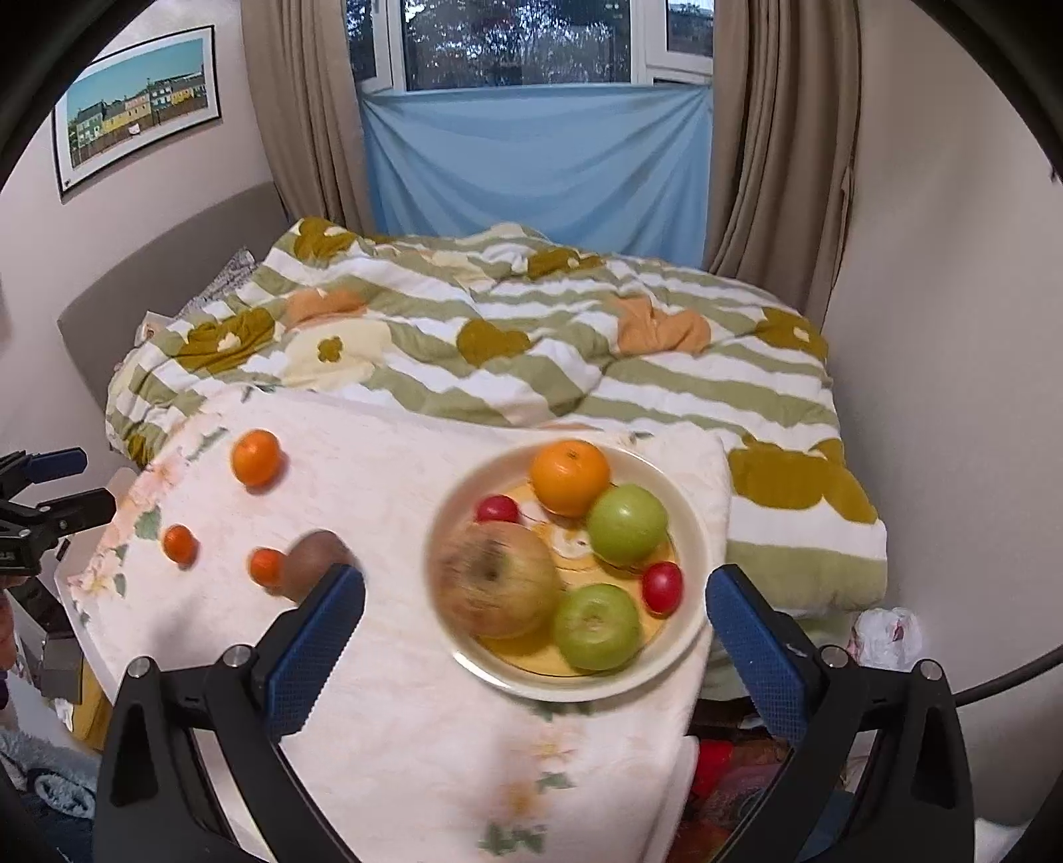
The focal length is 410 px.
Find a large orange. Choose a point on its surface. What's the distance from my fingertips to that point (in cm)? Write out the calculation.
Where the fingertips would meet: at (536, 566), depth: about 12.9 cm
Large orange: at (570, 471), depth: about 28.1 cm
Ahead = object depth - fingertip depth = 28.1 - 12.9 = 15.2 cm
Right of the fingertips: about 2.5 cm
Down from the fingertips: about -2.4 cm
Straight-line distance = sqrt(ahead^2 + right^2 + down^2) = sqrt(15.2^2 + 2.5^2 + (-2.4)^2) = 15.6 cm
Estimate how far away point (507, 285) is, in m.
1.04
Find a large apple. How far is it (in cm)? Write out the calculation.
Position in the image: (629, 520)
Opposite edges: (596, 554), (654, 495)
Size in the image = sqrt((654 - 596)^2 + (554 - 495)^2) = 83 px
Physical size: about 5.4 cm
Depth = focal length * physical size / size in the image = 410 * 5.4 / 83 = 26.7 cm
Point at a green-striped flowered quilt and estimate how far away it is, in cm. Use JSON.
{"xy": [806, 532], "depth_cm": 39.3}
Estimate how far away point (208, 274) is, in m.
1.05
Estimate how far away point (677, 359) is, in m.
0.78
